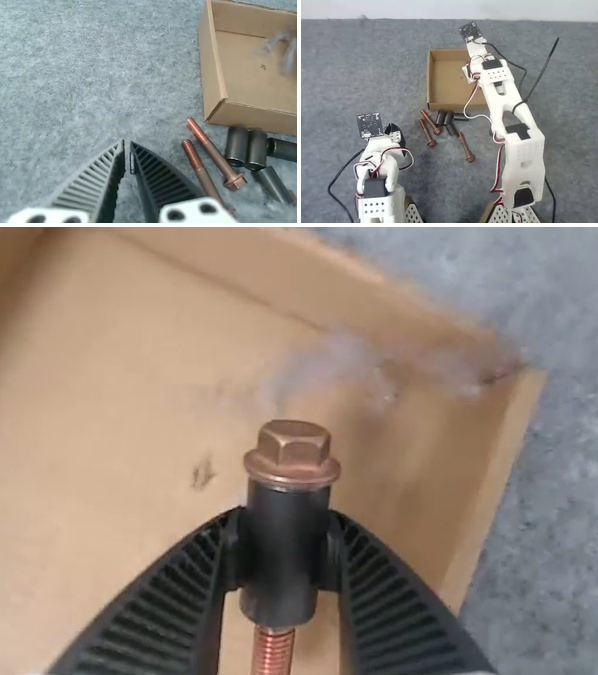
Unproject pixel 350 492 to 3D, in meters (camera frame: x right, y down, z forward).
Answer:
(0.017, 0.014, 0.178)

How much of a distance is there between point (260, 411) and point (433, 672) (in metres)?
0.11

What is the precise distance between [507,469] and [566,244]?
4.50 inches

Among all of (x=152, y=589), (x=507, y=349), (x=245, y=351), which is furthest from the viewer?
(x=245, y=351)

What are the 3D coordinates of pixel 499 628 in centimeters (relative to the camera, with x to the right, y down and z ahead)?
(6.7, 5.9, 17.4)

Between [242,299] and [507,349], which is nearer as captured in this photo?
[507,349]

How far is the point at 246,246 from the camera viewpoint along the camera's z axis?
0.519 ft

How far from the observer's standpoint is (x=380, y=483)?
179mm

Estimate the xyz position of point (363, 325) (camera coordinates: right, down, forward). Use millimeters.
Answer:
(21, -41, 170)

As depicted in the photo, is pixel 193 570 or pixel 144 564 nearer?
pixel 193 570

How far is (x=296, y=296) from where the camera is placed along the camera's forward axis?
0.17 meters

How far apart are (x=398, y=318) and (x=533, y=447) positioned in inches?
2.81

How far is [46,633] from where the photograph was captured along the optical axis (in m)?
0.17

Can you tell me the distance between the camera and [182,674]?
8.2 centimetres

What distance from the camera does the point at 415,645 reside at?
0.09 meters

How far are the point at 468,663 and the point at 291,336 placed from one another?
130 mm

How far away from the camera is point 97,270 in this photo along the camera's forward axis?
181 mm

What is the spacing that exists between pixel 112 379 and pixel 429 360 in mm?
105

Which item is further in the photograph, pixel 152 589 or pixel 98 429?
pixel 98 429

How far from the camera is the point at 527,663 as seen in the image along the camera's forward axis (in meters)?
0.17

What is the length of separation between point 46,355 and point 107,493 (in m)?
0.05

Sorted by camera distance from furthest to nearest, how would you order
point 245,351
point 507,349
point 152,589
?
point 245,351, point 507,349, point 152,589

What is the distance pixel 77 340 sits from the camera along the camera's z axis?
0.18m
